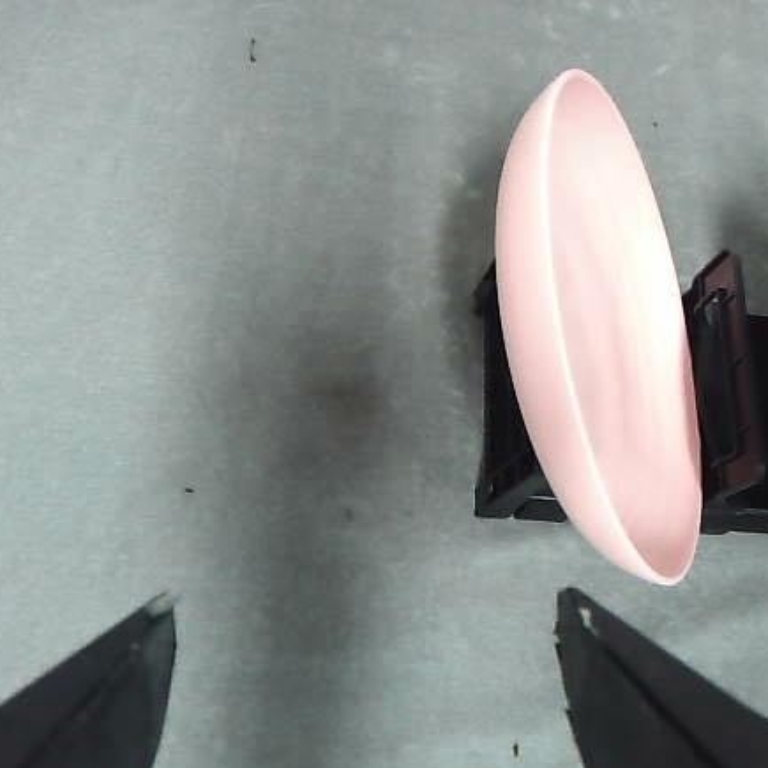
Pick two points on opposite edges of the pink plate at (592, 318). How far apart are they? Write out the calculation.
Physical span ≈ 17.0 cm
Opposite edges: (553, 82), (634, 572)
Span in the image = √((634 − 553)² + (572 − 82)²) = 497 px
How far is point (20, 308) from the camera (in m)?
0.381
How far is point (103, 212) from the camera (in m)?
0.404
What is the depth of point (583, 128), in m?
0.340
